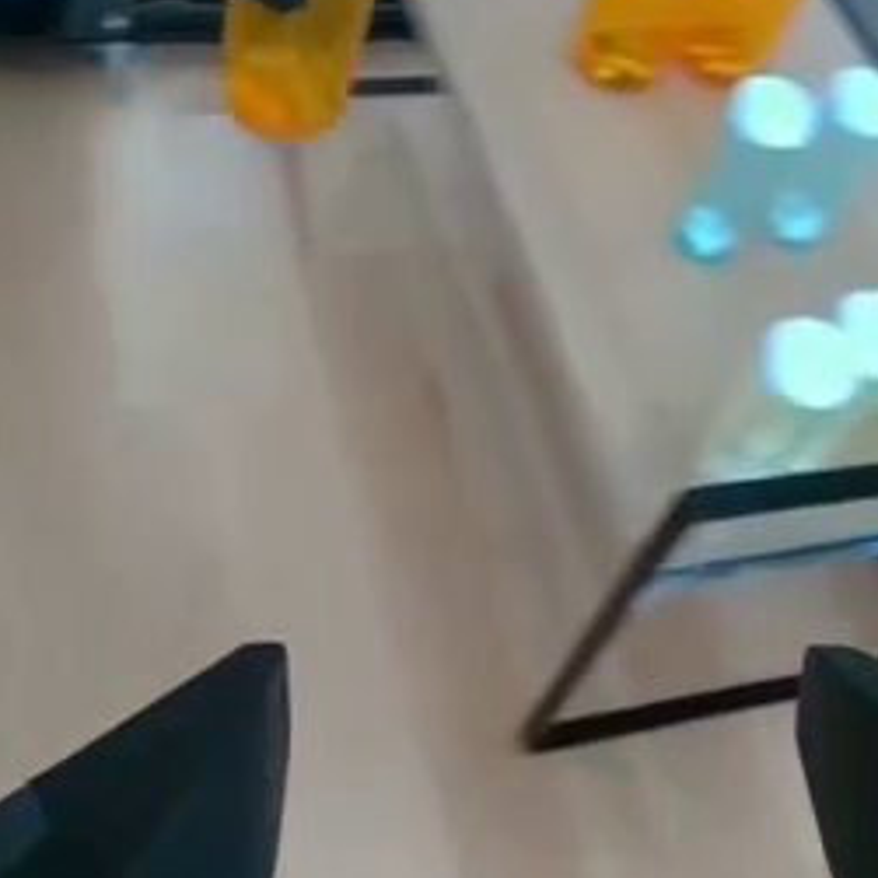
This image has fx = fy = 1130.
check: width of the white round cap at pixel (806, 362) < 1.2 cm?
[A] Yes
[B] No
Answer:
B
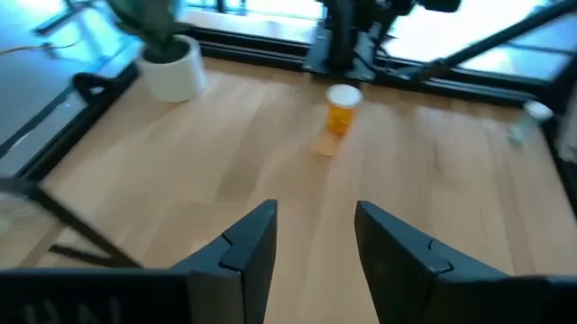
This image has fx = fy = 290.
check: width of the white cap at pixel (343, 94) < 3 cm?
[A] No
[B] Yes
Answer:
A
